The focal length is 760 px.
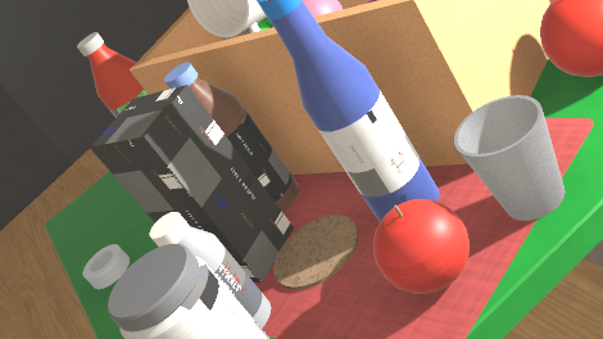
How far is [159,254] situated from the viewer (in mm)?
561

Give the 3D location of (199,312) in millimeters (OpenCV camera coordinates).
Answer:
(-71, 99, 528)

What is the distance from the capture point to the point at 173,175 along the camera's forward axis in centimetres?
64.2

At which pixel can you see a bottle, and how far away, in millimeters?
[348,107], 592 millimeters

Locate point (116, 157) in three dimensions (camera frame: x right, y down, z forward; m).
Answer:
(-0.162, -0.011, 0.663)

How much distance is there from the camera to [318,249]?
69.3 centimetres

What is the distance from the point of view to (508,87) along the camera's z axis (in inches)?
26.67

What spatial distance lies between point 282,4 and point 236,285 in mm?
236

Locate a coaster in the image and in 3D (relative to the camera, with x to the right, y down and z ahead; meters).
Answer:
(316, 252), at (0.013, 0.075, 0.692)

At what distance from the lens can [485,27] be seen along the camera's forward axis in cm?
65.4

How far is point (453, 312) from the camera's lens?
555 mm

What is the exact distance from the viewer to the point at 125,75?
0.907 metres

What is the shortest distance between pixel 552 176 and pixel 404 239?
12.2 centimetres

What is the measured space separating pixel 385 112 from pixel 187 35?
13.92 inches

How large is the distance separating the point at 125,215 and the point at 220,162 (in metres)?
0.343

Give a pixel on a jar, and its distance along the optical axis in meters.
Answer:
[194, 325], 0.526 meters

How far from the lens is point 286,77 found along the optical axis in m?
0.716
